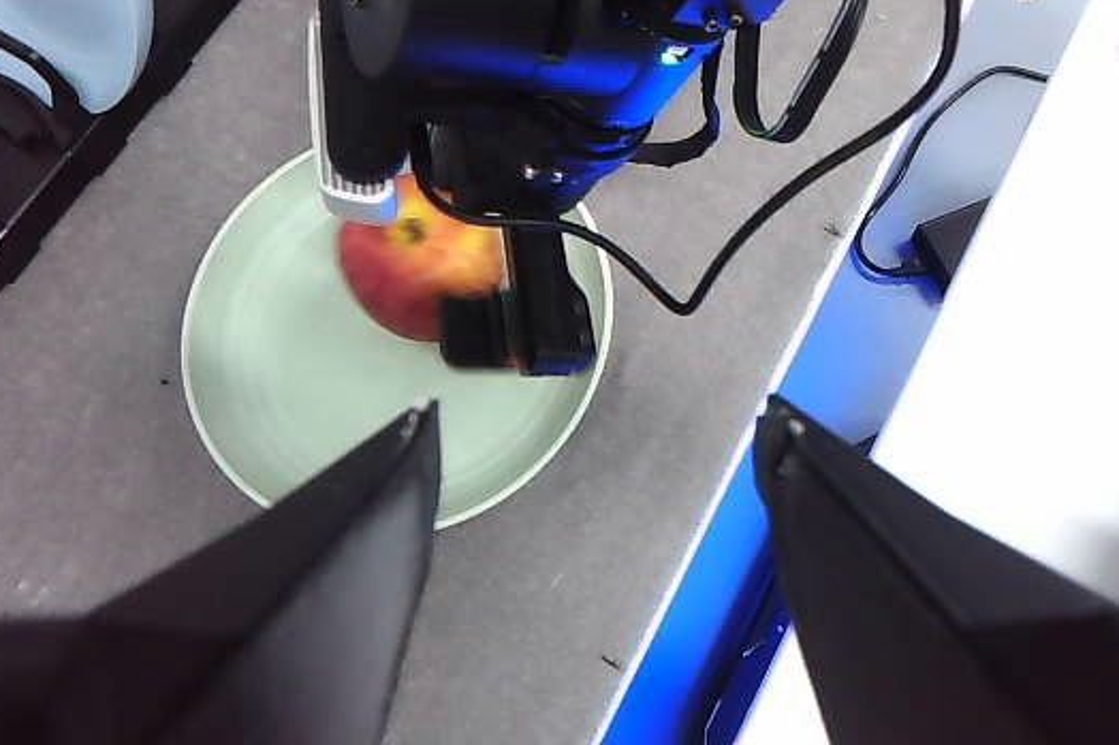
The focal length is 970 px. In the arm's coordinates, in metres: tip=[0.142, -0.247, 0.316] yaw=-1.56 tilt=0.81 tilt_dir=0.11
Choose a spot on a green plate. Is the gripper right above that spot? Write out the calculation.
Green plate: at (293, 376)
Going straight down, the gripper lands at: (677, 615)
Gap right in the image ≈ -0.178 m
Gap up in the image ≈ 0.106 m
Image right, in the arm's axes = (cos(yaw), sin(yaw)) = (cos(-1.56), sin(-1.56)) = (0.011, -1.000)
Image up, in the arm's axes = (-sin(yaw), cos(yaw)) = (1.000, 0.011)
Move = gap right × image right + gap up × image up = -0.178 × (0.011, -1.000) + 0.106 × (1.000, 0.011) = (0.104, 0.179) m
Goal = tip + move = (0.142, -0.247) + (0.104, 0.179) = (0.246, -0.068) m
Distance to move = √(0.104² + 0.179²) = 0.207 m
Lined up (within 0.02 m)? 0.207 ≥ 0.02, so no
